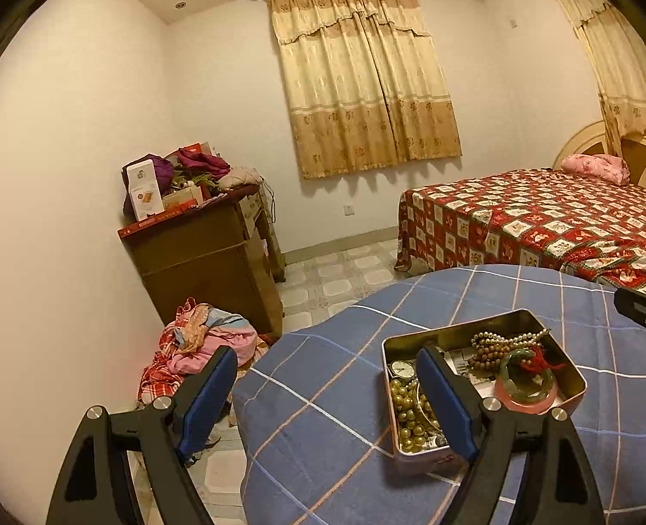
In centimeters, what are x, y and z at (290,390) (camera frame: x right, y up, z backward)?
(-3.9, -15.2, -28.7)

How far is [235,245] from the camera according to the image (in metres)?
1.08

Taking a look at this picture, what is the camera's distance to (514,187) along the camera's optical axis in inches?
41.76

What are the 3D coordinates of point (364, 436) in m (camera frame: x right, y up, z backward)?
(0.040, -0.169, -0.214)

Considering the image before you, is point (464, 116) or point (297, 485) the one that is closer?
point (297, 485)

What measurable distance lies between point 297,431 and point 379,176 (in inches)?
88.35

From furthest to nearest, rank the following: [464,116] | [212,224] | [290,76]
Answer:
[464,116] → [290,76] → [212,224]

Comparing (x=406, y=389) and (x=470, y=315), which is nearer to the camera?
(x=406, y=389)

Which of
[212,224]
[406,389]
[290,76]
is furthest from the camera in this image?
[290,76]

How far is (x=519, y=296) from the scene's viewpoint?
341 mm

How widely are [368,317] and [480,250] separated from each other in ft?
2.15

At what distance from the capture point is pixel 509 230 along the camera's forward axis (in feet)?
2.07

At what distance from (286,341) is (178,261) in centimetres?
89.3

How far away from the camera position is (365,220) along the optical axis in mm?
2347

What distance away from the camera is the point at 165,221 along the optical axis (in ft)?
3.23

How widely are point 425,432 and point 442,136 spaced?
247.1 centimetres

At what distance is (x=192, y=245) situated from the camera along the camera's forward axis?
3.441 feet

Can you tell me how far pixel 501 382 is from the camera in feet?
0.66

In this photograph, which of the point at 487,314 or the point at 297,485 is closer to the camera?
the point at 297,485

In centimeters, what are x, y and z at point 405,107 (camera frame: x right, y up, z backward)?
(69.6, 133.0, -189.5)

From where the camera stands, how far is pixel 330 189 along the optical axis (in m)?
2.21

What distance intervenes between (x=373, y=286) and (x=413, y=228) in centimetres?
47.0

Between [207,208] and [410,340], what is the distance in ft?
3.19
